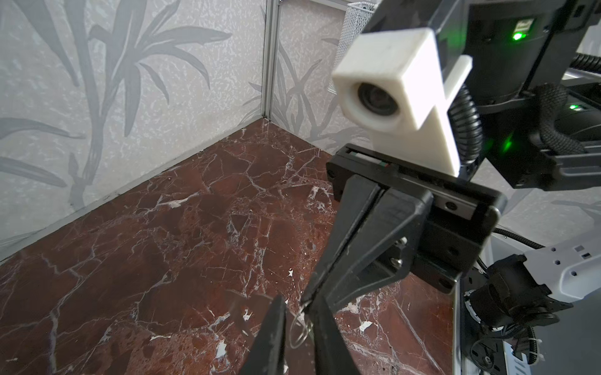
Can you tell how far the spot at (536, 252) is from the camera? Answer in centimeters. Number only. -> 32.8
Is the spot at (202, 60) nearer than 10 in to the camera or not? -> nope
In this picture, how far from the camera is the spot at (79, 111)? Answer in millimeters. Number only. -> 378
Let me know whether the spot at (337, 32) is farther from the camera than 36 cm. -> yep
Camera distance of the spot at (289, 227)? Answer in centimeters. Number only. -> 48.7
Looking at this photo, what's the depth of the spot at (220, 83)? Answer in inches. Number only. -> 24.3
